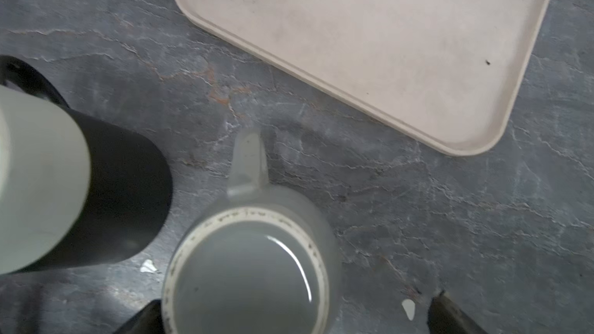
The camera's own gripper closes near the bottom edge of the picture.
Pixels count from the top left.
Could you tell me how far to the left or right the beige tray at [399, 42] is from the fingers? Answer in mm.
right 83
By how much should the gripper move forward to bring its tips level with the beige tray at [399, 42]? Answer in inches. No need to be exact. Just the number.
7
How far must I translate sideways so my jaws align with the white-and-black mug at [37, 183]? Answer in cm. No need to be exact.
left 9
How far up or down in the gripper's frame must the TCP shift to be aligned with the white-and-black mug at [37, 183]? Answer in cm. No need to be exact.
up 4
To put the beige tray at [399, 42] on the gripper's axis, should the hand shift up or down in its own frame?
up
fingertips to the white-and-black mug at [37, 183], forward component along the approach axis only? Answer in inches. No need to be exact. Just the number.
1
